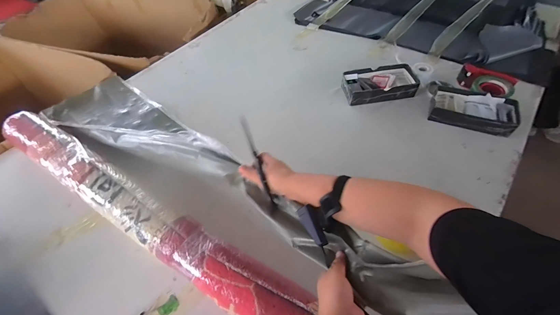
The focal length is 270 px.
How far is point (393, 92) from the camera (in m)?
0.877
